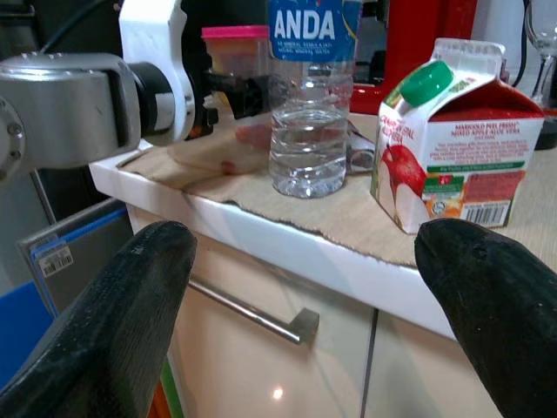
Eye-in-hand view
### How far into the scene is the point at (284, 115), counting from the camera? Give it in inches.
Seen from the camera, the point at (284, 115) lies at a depth of 10 in.

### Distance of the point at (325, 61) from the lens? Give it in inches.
The camera sees the point at (325, 61) at a depth of 9 in.

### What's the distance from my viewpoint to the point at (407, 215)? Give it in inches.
The point at (407, 215) appears at a camera distance of 8 in.

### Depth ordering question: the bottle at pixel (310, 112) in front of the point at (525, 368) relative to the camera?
No

